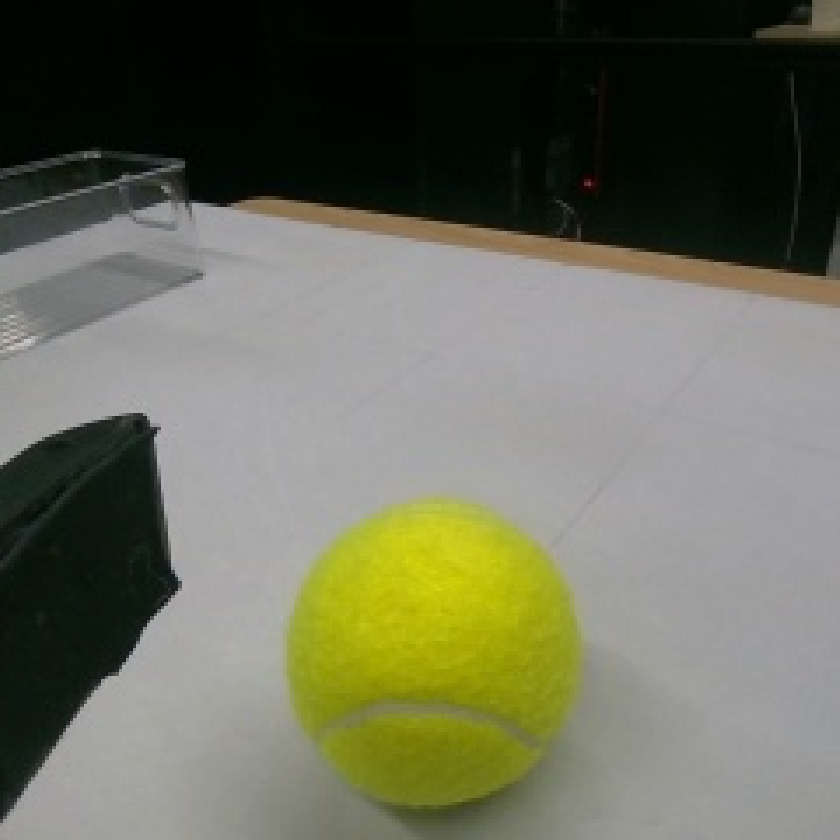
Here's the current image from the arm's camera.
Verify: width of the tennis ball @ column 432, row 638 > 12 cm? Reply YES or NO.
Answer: NO
